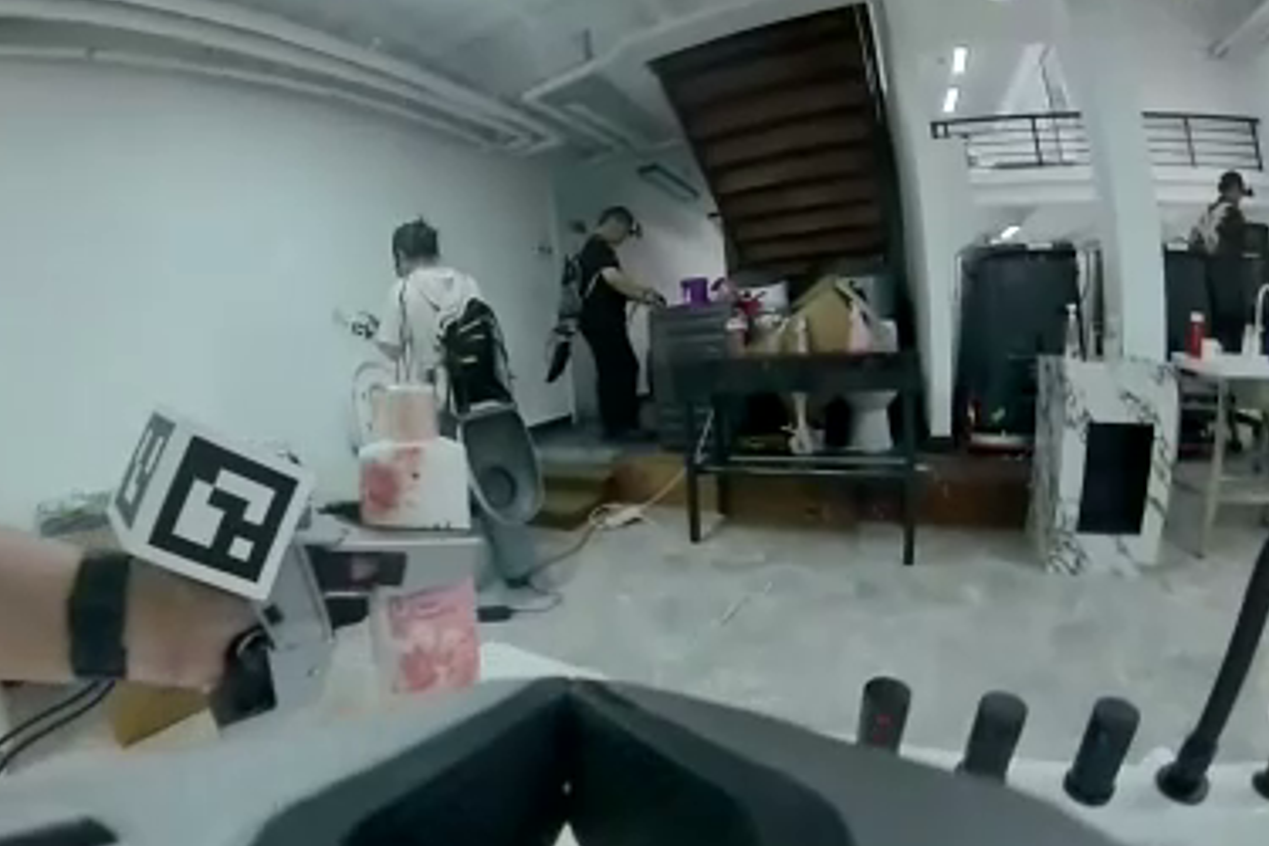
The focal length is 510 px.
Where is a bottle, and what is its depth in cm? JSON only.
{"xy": [414, 478], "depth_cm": 28.5}
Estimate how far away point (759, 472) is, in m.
2.221
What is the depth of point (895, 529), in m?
2.203
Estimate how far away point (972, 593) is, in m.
1.566
